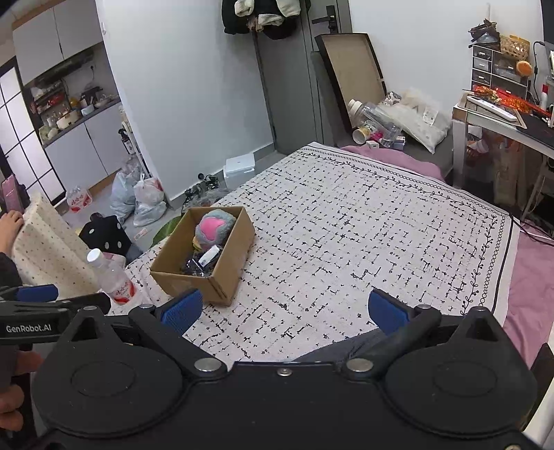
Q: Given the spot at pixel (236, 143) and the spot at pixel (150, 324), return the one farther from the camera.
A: The spot at pixel (236, 143)
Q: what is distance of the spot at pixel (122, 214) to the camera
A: Around 1523 millimeters
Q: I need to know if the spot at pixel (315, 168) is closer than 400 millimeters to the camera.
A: Nope
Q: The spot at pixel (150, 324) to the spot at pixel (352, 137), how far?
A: Around 1015 millimeters
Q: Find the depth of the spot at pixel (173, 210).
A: Around 1552 millimeters
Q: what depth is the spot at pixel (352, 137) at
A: Around 955 millimeters
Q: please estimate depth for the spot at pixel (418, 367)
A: Around 50 millimeters
